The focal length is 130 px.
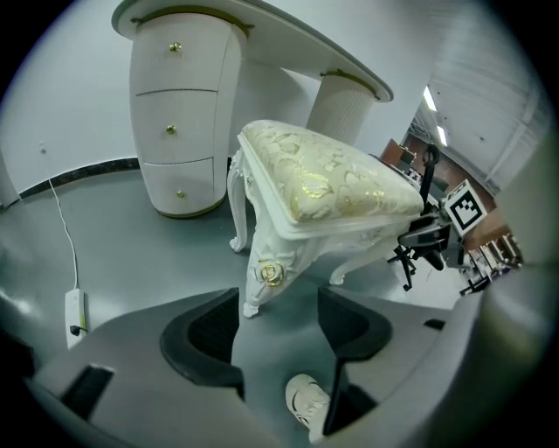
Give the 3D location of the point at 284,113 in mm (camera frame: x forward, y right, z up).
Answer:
(751, 34, 765)

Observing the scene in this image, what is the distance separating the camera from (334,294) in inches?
3.06

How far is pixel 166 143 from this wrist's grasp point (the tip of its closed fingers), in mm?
488

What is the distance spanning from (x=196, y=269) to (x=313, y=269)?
1.472ft

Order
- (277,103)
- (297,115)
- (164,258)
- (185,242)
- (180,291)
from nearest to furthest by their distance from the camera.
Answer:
1. (180,291)
2. (164,258)
3. (185,242)
4. (277,103)
5. (297,115)

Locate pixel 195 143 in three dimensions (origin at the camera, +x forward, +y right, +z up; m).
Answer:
(0.340, -0.269, 0.260)

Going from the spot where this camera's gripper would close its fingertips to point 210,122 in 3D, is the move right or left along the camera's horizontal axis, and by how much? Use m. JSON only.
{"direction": "left", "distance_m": 0.230}

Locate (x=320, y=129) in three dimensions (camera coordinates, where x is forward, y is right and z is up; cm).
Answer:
(54.8, 20.3, 46.1)

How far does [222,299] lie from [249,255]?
0.448 m

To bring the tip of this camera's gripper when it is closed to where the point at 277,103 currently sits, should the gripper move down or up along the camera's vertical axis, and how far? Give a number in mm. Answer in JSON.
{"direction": "up", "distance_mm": 851}

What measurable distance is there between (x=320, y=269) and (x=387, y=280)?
0.526m

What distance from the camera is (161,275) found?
1.130 ft

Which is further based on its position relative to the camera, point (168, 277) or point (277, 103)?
point (277, 103)

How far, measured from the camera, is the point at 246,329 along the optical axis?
12.84 inches

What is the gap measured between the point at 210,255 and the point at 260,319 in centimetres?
28.9

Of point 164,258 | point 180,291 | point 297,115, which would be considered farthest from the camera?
point 297,115

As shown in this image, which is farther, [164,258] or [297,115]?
[297,115]

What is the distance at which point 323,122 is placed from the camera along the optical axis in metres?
0.522

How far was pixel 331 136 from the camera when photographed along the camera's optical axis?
0.548 meters

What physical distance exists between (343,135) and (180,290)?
0.926 m

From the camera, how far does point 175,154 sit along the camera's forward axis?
1.056ft

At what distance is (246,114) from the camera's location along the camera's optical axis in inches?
27.35

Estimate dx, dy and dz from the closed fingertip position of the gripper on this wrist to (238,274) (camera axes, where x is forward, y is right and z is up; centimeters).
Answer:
(32.8, -15.4, -12.4)

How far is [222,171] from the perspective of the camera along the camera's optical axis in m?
0.516

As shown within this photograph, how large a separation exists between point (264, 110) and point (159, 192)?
78.8cm

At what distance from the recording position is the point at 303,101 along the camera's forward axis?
0.717 metres

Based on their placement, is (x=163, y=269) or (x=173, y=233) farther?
(x=173, y=233)
